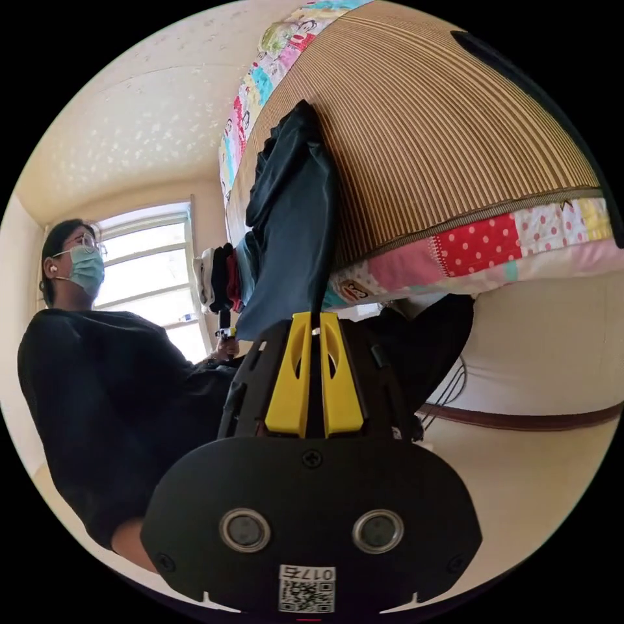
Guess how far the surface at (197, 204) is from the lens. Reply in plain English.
The camera depth at the surface at (197, 204) is 150.1 centimetres.
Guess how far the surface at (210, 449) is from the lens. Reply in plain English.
The camera depth at the surface at (210, 449) is 4.4 centimetres.
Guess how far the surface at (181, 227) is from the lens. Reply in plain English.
The camera depth at the surface at (181, 227) is 158.8 centimetres.
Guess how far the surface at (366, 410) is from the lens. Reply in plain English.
The camera depth at the surface at (366, 410) is 6.4 centimetres.
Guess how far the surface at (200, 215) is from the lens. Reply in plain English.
The camera depth at the surface at (200, 215) is 153.8 centimetres.
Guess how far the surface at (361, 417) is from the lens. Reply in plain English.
The camera depth at the surface at (361, 417) is 6.2 centimetres.
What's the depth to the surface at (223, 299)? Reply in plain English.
Seen from the camera, the surface at (223, 299) lies at a depth of 92.5 centimetres.
